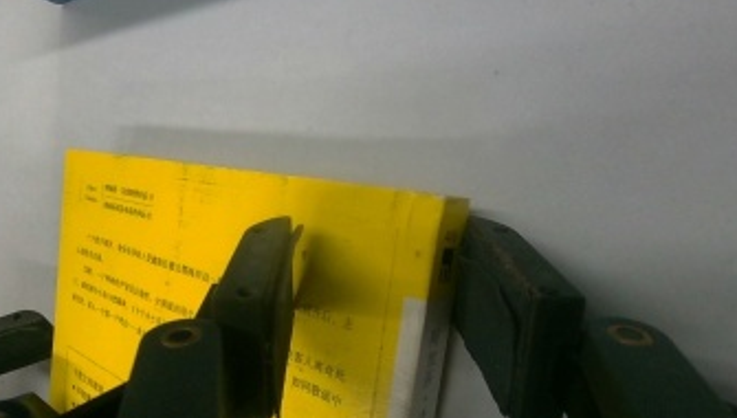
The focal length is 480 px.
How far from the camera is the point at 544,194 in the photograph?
0.332ft

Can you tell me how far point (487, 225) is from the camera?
3.64 inches

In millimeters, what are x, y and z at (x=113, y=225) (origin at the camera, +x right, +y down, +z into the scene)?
(-79, 5, 142)

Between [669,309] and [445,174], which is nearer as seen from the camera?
[669,309]

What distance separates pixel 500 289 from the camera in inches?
2.96

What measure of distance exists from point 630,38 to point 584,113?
0.051 feet

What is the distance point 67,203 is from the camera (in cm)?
16.0

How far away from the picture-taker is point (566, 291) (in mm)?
68

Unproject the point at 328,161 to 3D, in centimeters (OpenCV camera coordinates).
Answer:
(-1.1, -1.3, 13.0)

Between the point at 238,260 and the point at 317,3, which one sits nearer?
the point at 238,260

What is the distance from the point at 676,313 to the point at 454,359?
42 mm

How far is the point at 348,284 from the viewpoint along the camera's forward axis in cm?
8.8

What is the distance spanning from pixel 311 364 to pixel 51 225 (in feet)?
0.60

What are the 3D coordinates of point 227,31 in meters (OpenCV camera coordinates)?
(-0.046, -0.058, 0.154)

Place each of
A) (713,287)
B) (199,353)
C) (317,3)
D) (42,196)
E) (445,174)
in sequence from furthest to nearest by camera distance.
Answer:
(42,196) > (317,3) > (445,174) > (713,287) > (199,353)

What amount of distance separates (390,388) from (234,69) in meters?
0.11

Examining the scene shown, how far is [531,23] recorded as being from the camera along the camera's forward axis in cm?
10.5

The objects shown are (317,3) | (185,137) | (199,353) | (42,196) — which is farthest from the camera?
(42,196)

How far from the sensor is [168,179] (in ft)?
0.40

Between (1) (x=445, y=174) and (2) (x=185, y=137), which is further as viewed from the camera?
(2) (x=185, y=137)

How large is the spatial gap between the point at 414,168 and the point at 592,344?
0.06 meters

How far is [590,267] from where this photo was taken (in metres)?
0.10

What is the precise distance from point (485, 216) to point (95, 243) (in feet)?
0.40
